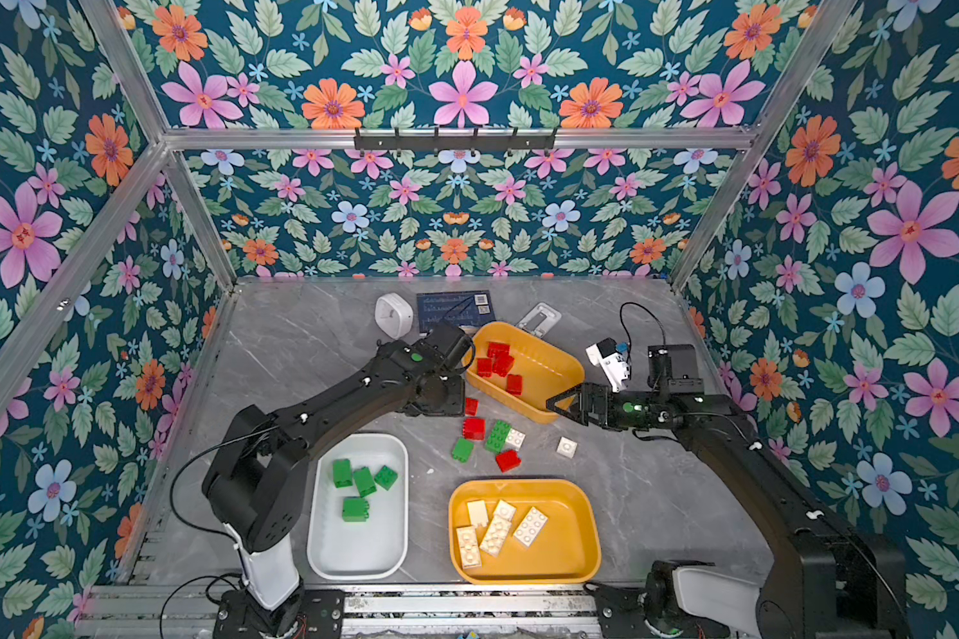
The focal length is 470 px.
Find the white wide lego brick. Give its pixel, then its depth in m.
(533, 523), 0.822 m
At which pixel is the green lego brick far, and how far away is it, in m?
(386, 476), 0.878 m
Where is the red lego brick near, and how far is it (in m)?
(508, 460), 0.911 m
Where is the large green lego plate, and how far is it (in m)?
(501, 430), 0.942 m
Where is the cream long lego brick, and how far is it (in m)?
(468, 542), 0.813 m
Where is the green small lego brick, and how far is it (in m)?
(462, 449), 0.928 m
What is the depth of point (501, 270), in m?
1.244
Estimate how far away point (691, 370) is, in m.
0.666
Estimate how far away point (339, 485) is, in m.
0.880
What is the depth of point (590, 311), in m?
1.159
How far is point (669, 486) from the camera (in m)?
0.890
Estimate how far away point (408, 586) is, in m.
0.786
